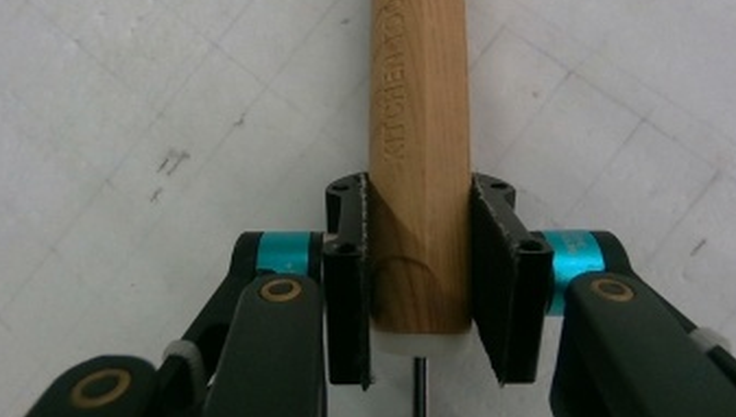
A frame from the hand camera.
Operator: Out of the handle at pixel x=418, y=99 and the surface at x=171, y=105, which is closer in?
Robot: The handle at pixel x=418, y=99.
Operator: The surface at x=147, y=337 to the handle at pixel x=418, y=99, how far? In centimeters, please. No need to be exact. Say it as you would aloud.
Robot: Nine centimetres.
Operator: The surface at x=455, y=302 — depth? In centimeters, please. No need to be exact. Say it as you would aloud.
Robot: Nine centimetres.
